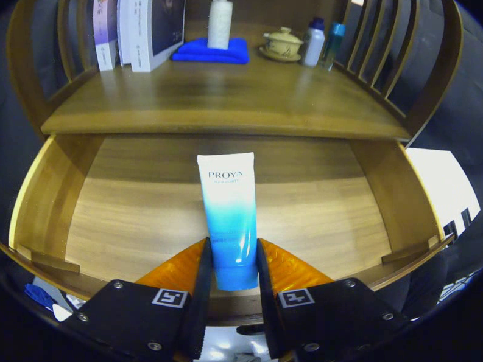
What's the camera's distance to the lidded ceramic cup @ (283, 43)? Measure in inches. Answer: The depth is 12.3 inches.
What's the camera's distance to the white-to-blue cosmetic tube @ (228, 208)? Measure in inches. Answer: The depth is 5.2 inches.
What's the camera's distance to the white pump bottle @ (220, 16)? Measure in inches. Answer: The depth is 10.8 inches.
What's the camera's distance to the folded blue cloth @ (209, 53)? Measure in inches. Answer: The depth is 12.1 inches.
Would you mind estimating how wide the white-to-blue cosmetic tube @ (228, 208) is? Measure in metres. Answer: Around 0.034 metres, I'd say.
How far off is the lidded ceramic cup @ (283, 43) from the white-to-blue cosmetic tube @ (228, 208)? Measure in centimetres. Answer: Around 35.6 centimetres.
